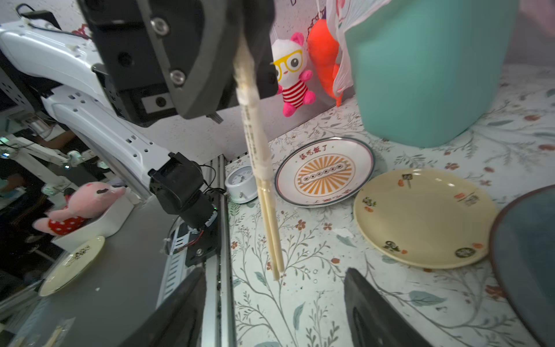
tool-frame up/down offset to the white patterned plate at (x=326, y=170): 9.4 centimetres down
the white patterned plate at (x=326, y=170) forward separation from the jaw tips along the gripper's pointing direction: 30.1 centimetres
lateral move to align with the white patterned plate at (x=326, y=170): 10.4 centimetres right
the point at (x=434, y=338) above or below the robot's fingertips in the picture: below
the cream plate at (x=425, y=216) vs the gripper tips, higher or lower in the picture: higher
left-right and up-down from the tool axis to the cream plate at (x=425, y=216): 19.8 centimetres right and 7.9 centimetres down
